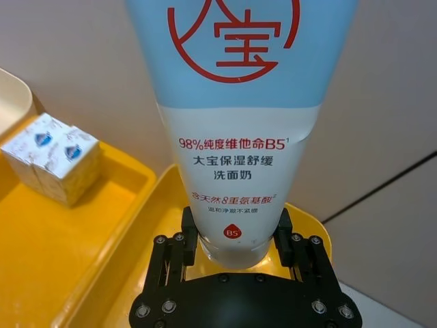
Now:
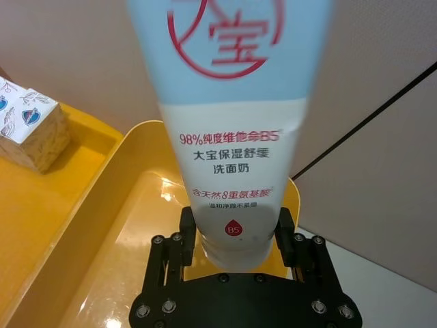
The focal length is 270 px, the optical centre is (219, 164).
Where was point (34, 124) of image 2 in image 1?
[75, 160]
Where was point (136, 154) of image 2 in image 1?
[167, 192]
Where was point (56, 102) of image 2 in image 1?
[96, 140]
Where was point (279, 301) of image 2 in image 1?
on the gripper
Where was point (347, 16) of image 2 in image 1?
[398, 79]
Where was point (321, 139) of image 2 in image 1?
[357, 186]
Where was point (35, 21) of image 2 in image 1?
[90, 67]
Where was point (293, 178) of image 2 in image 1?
[322, 222]
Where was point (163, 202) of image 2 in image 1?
hidden
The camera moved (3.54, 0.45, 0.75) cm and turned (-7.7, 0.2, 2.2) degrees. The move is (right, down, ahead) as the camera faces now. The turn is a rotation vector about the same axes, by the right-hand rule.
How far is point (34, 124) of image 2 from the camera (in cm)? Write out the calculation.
In image 1: (75, 160)
Lens distortion: small
Without the rotation = (75, 160) rotated by (7.7, -0.2, -2.2) degrees = (72, 129)
Disparity in x = 72 - 34 = 38 px
Pixels from centre = 72 - 219 = -147 px
Depth = (focal length * move right - pixels from centre * move ahead) / disparity = (270 * 3.54 - (-147) * 0.75) / 38 = (955.8 - (-110.25)) / 38 = 1066.05 / 38 = 28.1 cm
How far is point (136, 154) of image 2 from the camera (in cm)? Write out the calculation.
In image 1: (167, 192)
Lens distortion: small
Without the rotation = (167, 192) rotated by (7.7, -0.2, -2.2) degrees = (167, 158)
Disparity in x = 167 - 136 = 31 px
Pixels from centre = 167 - 219 = -52 px
Depth = (focal length * move right - pixels from centre * move ahead) / disparity = (270 * 3.54 - (-52) * 0.75) / 31 = (955.8 - (-39)) / 31 = 994.8 / 31 = 32.1 cm
